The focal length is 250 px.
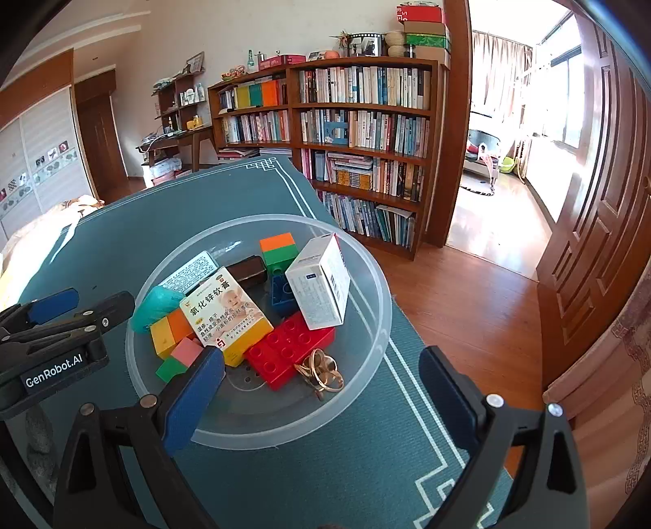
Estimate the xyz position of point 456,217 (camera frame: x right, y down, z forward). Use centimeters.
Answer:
(110.6, -49.9, 178.8)

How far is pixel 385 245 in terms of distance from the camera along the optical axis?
1.446 metres

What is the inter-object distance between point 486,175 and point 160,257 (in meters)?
3.364

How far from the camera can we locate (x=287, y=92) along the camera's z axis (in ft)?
3.672

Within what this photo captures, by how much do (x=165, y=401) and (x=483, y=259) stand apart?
1.713m

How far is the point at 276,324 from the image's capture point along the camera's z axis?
0.204 metres

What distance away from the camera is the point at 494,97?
7.929 feet

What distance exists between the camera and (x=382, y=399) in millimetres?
162

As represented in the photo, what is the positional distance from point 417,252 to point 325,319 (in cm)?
140.2

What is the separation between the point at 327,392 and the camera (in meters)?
0.149

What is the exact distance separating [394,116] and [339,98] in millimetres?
315

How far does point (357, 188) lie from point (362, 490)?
142.2cm

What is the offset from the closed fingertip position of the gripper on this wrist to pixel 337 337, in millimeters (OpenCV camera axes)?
(12, 11, 71)

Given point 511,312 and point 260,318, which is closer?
point 260,318

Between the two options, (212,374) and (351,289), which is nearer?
(212,374)

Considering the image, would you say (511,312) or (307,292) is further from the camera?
(511,312)

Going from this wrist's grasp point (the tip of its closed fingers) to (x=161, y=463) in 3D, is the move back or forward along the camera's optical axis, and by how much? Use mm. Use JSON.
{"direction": "back", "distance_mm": 89}

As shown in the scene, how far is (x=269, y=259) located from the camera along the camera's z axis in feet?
0.711

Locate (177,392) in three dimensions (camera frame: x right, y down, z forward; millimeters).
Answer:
(-49, 39, 69)

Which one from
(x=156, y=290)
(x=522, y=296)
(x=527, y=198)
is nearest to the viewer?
(x=156, y=290)

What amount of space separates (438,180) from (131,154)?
443.1 cm

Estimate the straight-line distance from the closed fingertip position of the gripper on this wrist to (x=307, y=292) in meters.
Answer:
0.041

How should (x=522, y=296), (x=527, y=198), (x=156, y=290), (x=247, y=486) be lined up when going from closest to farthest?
(x=247, y=486) → (x=156, y=290) → (x=522, y=296) → (x=527, y=198)

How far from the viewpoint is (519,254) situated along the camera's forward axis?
4.644 feet

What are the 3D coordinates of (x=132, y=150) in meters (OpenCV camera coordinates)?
(-3.045, -2.076, 2.811)

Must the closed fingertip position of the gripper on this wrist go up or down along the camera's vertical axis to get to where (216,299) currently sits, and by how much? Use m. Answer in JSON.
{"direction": "up", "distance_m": 0.023}

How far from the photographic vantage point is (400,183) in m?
1.210
